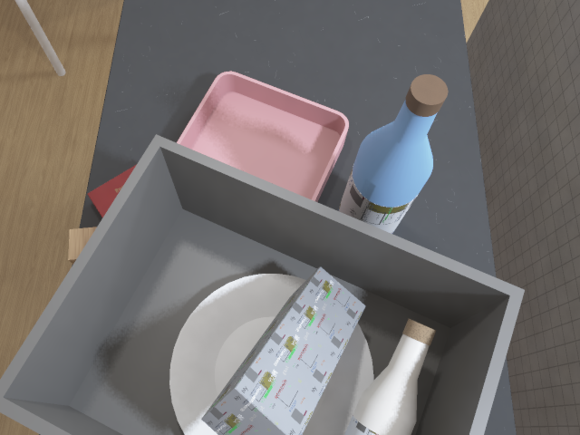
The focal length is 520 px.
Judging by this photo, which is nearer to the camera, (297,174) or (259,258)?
(259,258)

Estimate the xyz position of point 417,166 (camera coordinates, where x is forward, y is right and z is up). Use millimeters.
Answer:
(498, 120, 49)

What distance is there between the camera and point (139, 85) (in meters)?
0.77

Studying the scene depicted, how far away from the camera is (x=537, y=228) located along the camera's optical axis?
965mm

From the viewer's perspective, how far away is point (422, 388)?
2.048 feet

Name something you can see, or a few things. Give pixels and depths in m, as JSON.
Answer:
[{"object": "bottle", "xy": [394, 388], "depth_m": 0.529}, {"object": "box", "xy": [289, 362], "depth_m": 0.477}, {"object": "tray", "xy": [267, 133], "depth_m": 0.747}]

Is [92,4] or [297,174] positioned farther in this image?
[92,4]

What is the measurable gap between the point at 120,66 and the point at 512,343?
884 millimetres

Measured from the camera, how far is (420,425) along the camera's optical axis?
59.9 centimetres

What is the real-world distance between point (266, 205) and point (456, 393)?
0.889 ft

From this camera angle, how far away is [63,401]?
22.59 inches

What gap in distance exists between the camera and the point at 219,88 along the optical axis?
749 mm

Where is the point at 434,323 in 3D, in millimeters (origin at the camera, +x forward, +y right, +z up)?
(654, 179, -132)

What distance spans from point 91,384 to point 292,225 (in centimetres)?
30.6

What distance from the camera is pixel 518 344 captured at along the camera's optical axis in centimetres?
101.6

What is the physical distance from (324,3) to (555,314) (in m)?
0.65

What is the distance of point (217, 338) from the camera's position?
0.63m

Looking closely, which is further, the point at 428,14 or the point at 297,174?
the point at 428,14
